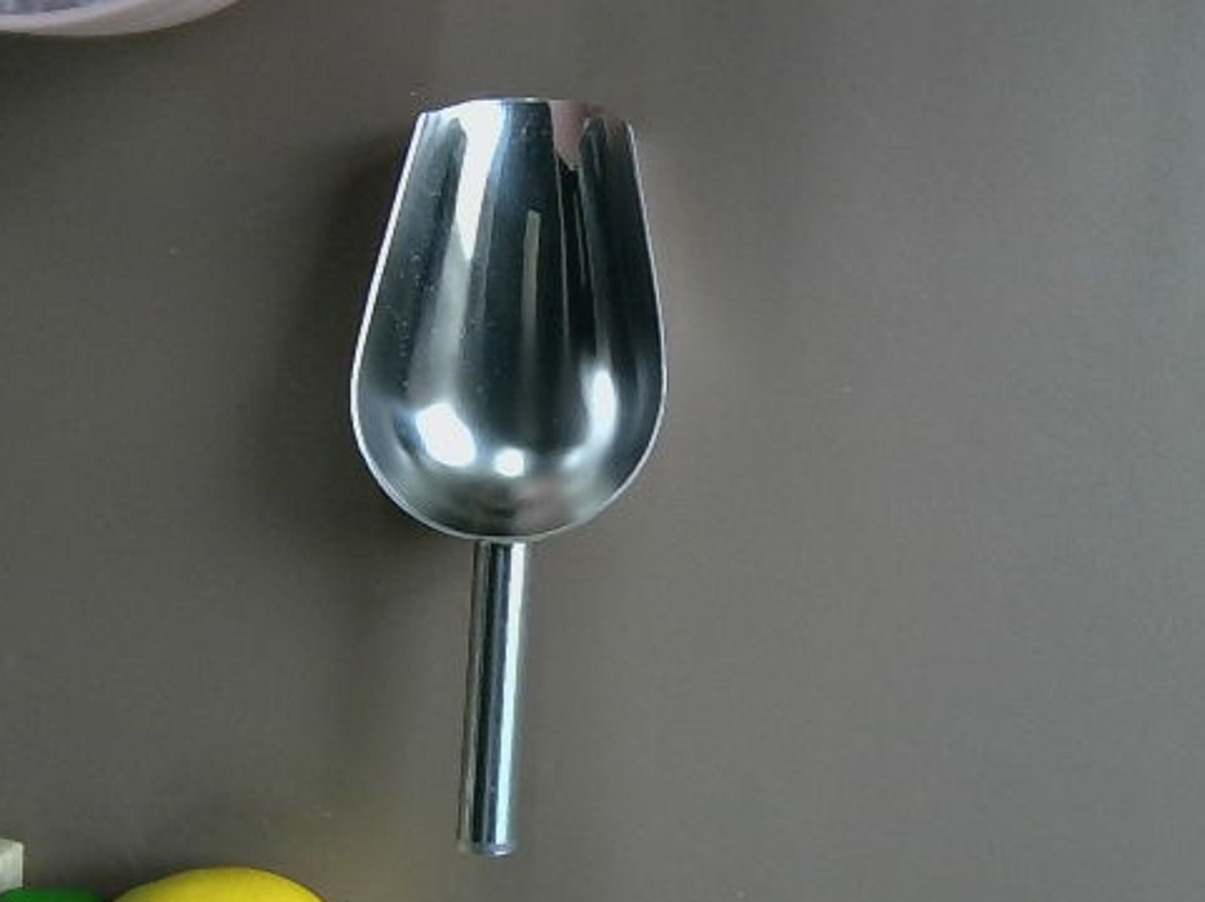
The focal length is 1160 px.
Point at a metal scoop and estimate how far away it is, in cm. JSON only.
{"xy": [509, 352], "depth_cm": 37.9}
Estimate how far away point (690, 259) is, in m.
0.39
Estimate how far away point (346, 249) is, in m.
0.40
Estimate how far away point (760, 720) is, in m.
0.40
